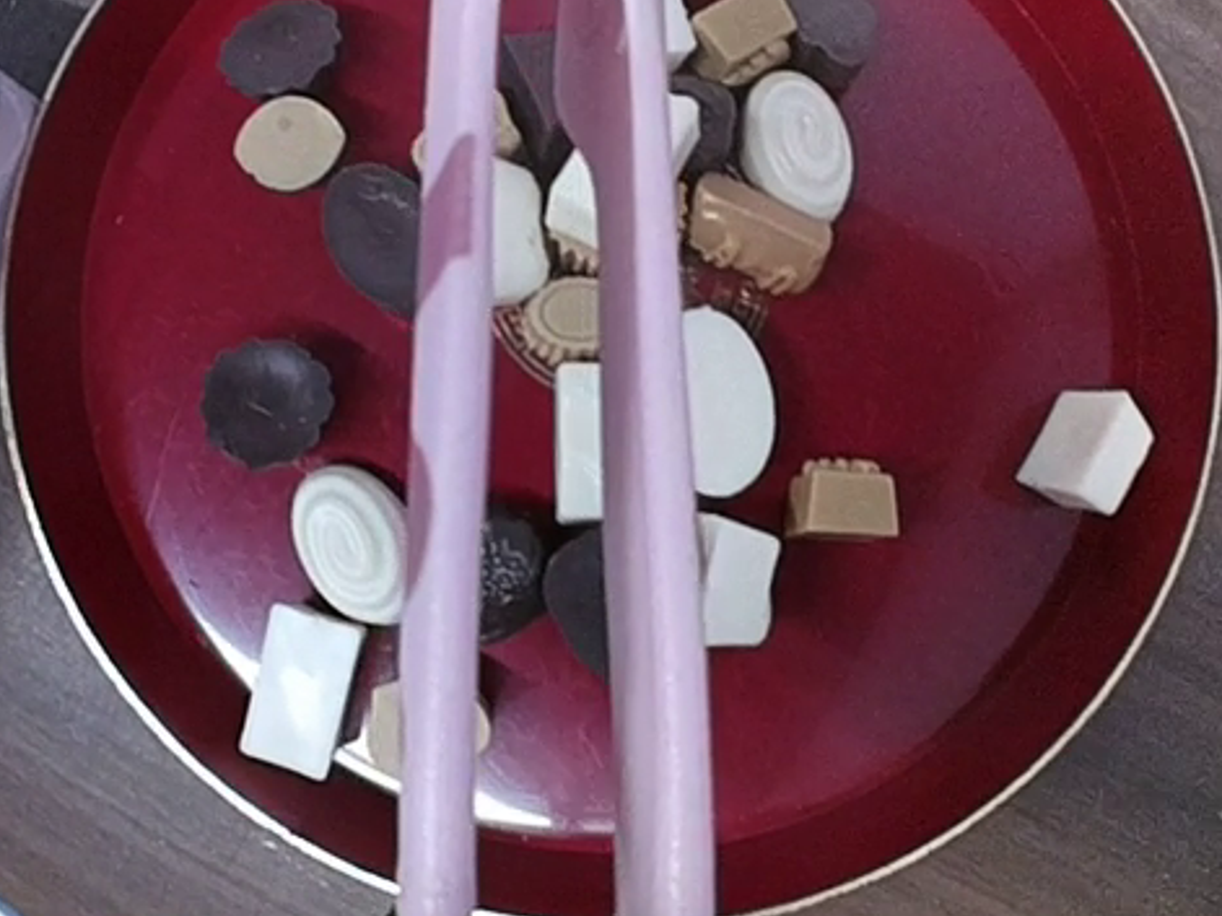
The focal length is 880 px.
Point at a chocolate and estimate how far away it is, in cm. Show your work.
Position in the image: (271, 403)
Edge pixels: (268, 341), (268, 465)
Size in the image = 465 - 341 = 124 px
True size ≈ 2.8 cm
Distance = focal length · true size / size in the image = 880 · 2.8 / 124 = 19.9 cm
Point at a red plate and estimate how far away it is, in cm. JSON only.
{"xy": [1026, 250], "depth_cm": 19.9}
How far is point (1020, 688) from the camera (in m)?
0.19
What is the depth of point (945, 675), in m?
0.19
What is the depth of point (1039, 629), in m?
0.19
